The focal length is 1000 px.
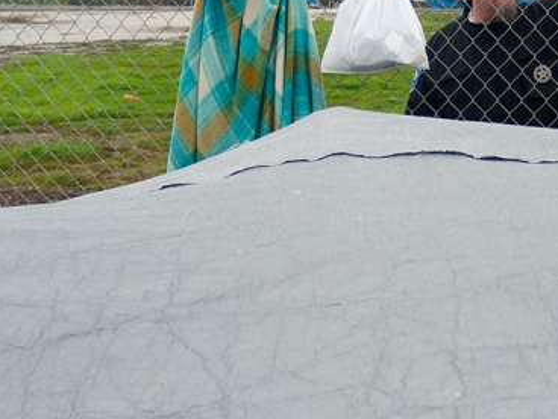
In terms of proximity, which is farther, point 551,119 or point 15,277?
point 551,119

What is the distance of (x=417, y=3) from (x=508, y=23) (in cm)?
107

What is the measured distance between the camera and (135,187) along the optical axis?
2.65 metres

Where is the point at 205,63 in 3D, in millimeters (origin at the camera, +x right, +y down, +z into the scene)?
(-239, -481, 3301)

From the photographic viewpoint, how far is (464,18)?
3.39m

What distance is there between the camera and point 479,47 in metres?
3.32

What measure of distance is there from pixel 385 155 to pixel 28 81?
8302mm

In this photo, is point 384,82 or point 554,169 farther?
point 384,82

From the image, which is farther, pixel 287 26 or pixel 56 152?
pixel 56 152

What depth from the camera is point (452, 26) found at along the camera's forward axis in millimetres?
3396

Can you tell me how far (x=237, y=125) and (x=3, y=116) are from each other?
5.36 meters

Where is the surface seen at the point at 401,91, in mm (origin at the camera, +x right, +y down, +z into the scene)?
(1053, -1018, 8545)

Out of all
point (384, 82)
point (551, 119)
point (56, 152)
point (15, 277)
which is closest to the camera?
point (15, 277)

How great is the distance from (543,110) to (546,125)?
0.17 ft

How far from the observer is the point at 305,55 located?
10.9 ft

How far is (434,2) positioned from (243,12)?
1.27 meters

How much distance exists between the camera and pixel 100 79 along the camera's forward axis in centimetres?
973

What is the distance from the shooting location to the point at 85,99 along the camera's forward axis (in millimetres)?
8769

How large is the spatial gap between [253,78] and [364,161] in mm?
1058

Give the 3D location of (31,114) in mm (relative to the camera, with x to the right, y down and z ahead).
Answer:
(-1984, -776, 8352)

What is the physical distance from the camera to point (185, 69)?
3.32 m

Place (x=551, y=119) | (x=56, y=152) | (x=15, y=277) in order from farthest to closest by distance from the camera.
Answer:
(x=56, y=152) → (x=551, y=119) → (x=15, y=277)

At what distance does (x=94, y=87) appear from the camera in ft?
30.2
